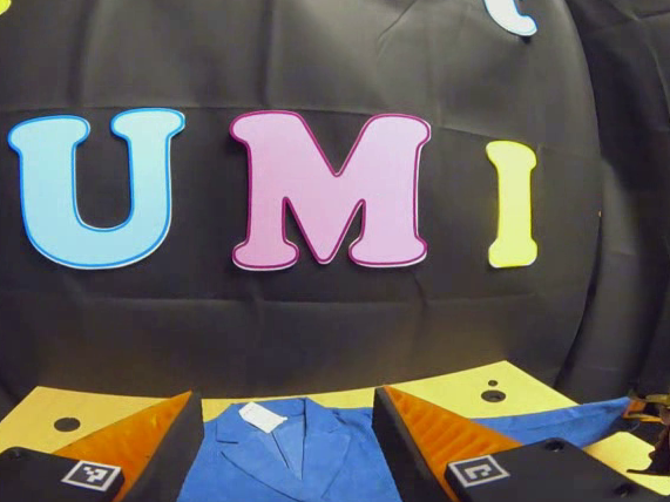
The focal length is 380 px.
- dist point <70, 167> to point <31, 191> (metres): 0.091
- point <380, 34> rearward offset from point <99, 469> (metres): 0.503
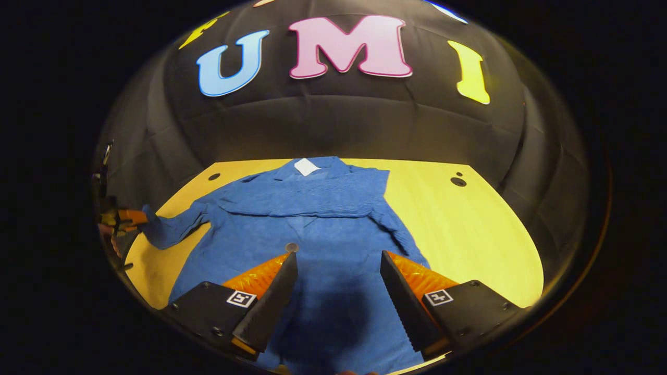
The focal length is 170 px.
- dist the yellow wooden table seen at <469, 224> to the blue button-front jacket seen at <333, 229> (metres): 0.292
- point <271, 137> rearward offset from point <334, 241> (metres): 0.276
